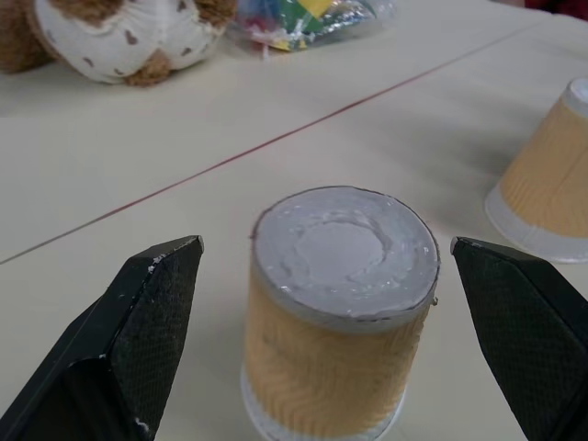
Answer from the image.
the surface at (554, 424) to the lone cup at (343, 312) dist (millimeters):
44
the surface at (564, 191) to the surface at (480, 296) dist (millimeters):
156
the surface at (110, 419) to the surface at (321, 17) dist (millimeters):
457
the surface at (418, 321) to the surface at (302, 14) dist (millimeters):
417
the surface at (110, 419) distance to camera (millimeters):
59
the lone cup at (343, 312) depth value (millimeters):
87
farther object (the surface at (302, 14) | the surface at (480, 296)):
surface at (302, 14)
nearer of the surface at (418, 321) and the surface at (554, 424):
surface at (554, 424)
